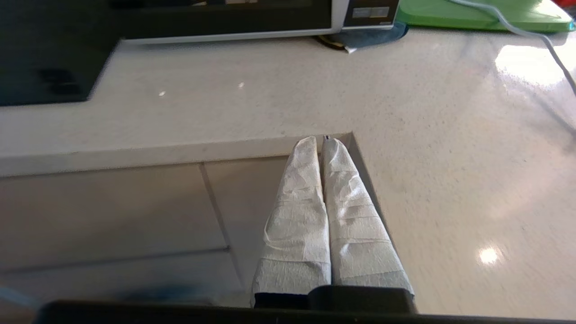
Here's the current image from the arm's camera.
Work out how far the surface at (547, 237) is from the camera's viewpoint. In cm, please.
31.5 cm
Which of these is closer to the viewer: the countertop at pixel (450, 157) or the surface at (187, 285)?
the countertop at pixel (450, 157)
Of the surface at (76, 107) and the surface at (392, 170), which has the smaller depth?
the surface at (392, 170)
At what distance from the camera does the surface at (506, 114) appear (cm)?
44.4 cm
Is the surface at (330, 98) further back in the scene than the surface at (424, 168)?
yes
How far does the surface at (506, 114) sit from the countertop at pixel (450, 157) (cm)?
15.2 cm
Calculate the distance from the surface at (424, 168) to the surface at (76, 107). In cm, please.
50.5 cm
